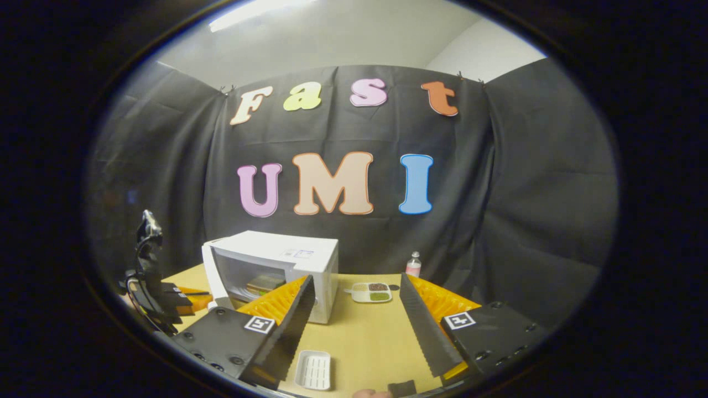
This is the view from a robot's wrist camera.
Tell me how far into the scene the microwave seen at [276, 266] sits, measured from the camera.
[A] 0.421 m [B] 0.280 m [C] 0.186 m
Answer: A
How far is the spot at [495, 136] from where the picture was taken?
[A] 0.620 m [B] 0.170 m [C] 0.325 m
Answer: A
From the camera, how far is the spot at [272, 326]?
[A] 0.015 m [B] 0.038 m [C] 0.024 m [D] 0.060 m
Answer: D
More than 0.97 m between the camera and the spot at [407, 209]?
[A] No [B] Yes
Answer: A
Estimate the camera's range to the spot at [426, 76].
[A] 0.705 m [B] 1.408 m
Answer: A
